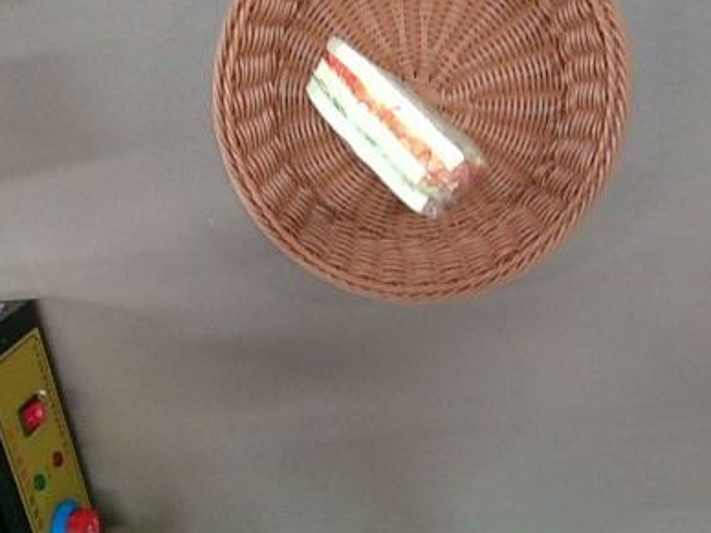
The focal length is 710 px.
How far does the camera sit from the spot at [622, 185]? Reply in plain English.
The distance between the lens and the spot at [622, 185] is 574 mm.
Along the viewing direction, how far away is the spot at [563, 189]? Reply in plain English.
The range from the camera to the spot at [563, 189] is 538 mm.
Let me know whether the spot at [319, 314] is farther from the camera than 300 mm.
yes
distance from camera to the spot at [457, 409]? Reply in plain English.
Judging by eye, the spot at [457, 409] is 642 mm from the camera.
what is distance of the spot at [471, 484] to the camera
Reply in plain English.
The spot at [471, 484] sits 665 mm from the camera.
